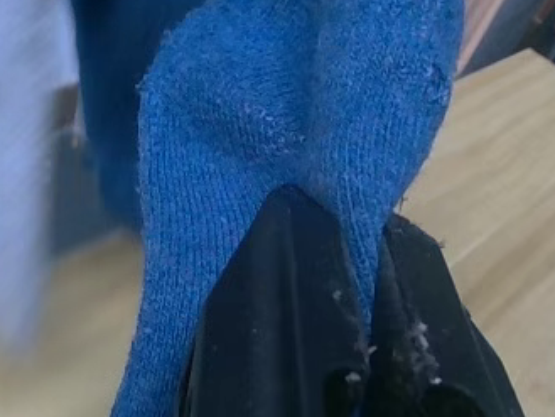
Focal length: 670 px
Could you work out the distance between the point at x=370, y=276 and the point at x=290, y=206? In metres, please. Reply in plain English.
I'd say 0.018 m.
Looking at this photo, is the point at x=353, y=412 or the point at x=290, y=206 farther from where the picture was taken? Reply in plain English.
The point at x=290, y=206, I'd say.
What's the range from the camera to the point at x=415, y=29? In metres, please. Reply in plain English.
That's 0.085 m.
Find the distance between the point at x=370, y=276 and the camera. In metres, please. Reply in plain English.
About 0.073 m.
